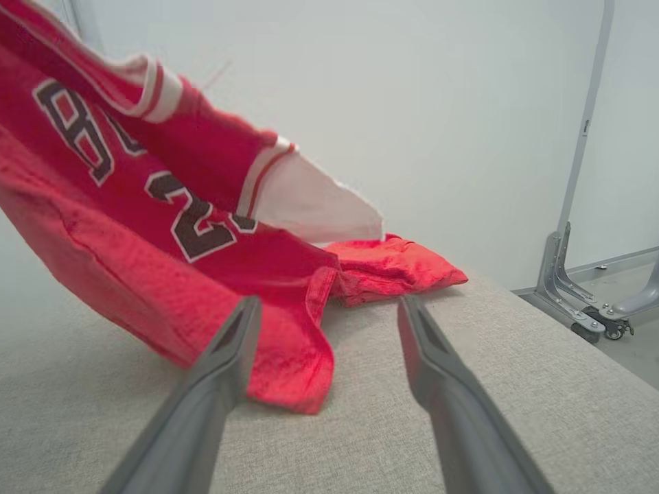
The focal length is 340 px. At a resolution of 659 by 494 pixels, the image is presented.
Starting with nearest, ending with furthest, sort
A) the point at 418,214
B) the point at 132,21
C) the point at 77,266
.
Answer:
the point at 77,266
the point at 132,21
the point at 418,214

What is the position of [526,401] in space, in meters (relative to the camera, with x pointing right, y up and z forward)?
(0.141, -0.111, 0.235)

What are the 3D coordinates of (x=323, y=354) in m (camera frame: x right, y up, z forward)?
(-0.005, -0.081, 0.250)

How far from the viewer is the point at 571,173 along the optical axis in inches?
32.05

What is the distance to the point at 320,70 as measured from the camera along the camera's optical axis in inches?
26.21

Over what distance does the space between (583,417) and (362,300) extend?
196 mm

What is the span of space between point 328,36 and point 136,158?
57.4 cm

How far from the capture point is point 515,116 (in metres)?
0.75

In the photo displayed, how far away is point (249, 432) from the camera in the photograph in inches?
8.31

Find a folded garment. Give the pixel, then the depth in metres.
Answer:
[392, 268], 0.349 metres

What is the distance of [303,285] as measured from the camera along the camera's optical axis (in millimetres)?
266

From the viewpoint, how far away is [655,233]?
0.92 metres

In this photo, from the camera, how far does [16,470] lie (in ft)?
0.61

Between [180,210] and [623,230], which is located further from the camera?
[623,230]

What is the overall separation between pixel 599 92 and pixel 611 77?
0.111 ft

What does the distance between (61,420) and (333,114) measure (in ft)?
2.11

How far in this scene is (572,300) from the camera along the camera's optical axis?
91.8cm

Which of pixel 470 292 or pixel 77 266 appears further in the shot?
pixel 470 292
